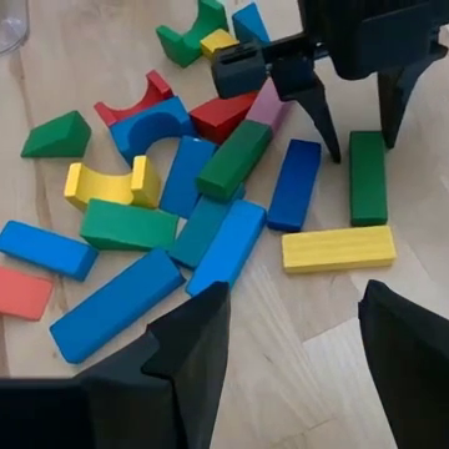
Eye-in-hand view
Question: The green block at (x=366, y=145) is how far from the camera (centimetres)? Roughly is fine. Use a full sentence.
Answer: The depth of the green block at (x=366, y=145) is 30cm.

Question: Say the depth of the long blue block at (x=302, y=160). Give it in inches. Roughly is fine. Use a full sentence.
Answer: The camera is separated from the long blue block at (x=302, y=160) by 12in.

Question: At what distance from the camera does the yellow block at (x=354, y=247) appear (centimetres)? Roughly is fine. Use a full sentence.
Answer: The yellow block at (x=354, y=247) lies at roughly 26cm from the camera.

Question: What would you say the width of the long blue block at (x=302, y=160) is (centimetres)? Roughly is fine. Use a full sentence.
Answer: The long blue block at (x=302, y=160) has a width of 3cm.

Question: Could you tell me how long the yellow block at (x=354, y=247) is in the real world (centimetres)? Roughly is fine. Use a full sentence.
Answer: Along its longest axis, the yellow block at (x=354, y=247) measures 7cm.

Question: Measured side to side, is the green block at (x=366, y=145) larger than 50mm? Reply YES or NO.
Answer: NO

